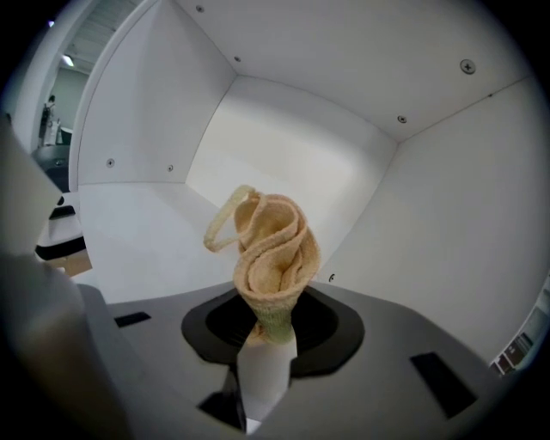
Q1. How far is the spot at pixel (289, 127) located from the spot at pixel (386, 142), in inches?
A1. 7.2 inches.

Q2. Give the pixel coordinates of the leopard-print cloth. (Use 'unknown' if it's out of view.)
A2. unknown

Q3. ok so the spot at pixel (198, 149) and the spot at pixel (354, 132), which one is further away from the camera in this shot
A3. The spot at pixel (198, 149).

